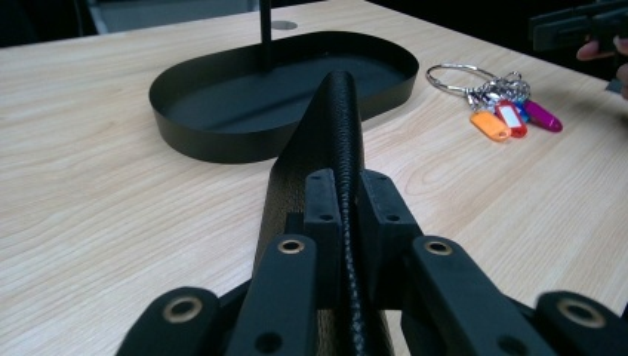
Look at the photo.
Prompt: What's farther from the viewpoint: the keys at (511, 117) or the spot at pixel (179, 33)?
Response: The spot at pixel (179, 33) is further.

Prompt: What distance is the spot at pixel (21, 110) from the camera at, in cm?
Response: I'd say 29.5 centimeters.

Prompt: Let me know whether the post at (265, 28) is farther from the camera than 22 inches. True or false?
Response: False

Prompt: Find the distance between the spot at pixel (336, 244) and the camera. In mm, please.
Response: Approximately 78 millimeters.

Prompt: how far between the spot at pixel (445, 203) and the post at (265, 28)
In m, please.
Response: I get 0.260 meters.

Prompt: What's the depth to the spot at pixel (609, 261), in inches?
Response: I'd say 8.3 inches.

